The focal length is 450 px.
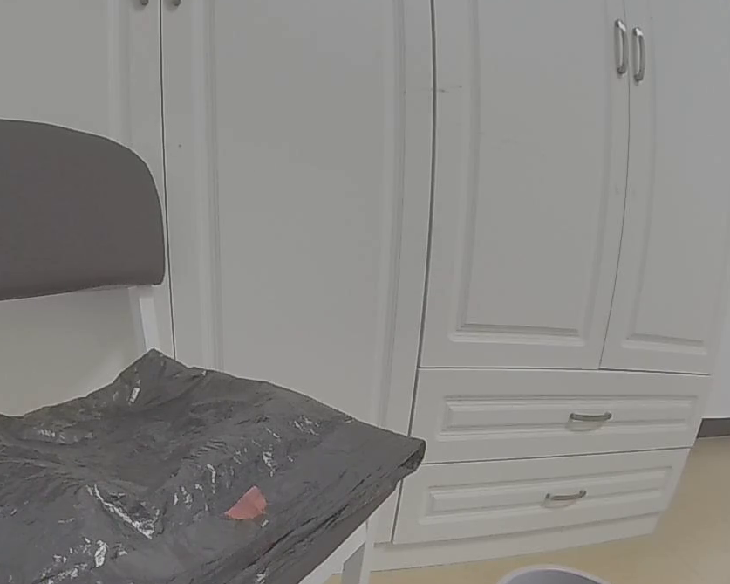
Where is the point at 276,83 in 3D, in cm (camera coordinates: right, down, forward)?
(-11.3, -30.8, 65.7)

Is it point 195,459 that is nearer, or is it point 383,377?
point 195,459

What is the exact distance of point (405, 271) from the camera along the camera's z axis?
0.745 meters

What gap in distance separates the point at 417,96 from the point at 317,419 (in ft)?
1.751

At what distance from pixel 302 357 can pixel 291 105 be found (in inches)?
14.97

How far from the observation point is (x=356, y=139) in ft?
2.295

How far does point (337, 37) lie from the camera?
26.56 inches

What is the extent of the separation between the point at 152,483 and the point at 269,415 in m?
0.145

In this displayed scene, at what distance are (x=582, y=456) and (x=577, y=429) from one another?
77 millimetres

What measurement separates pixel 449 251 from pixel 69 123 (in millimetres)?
606

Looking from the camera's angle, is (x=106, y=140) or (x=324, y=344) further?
(x=324, y=344)

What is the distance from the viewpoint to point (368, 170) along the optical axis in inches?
27.95

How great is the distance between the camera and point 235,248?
0.665 meters

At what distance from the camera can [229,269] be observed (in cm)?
66.6

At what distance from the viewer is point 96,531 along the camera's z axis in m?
0.196

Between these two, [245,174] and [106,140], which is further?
[245,174]

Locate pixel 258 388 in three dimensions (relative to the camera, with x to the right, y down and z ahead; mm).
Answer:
(-113, 101, 473)

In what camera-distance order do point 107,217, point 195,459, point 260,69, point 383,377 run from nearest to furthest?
point 195,459, point 107,217, point 260,69, point 383,377

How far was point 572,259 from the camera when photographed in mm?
835

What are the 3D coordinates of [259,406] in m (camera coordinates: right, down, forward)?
(-0.101, 0.108, 0.422)

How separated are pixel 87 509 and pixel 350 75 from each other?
67.0 centimetres

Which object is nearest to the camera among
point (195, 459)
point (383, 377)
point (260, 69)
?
point (195, 459)

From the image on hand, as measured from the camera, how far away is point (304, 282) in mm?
701
